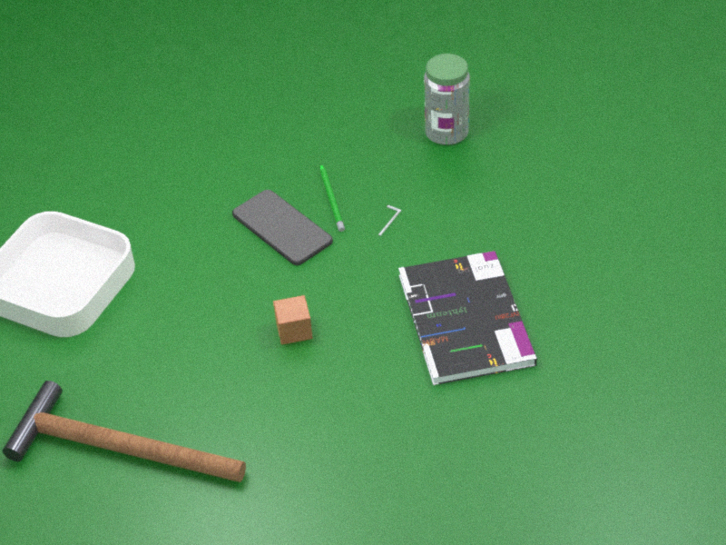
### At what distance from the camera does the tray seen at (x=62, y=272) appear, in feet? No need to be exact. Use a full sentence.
The tray seen at (x=62, y=272) sits 6 ft from the camera.

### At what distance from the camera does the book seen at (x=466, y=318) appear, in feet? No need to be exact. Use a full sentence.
The book seen at (x=466, y=318) sits 6 ft from the camera.

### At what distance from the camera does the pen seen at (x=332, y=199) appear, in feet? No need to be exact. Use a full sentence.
The pen seen at (x=332, y=199) sits 6 ft from the camera.

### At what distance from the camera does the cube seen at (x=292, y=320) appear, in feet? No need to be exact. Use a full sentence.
The cube seen at (x=292, y=320) sits 6 ft from the camera.

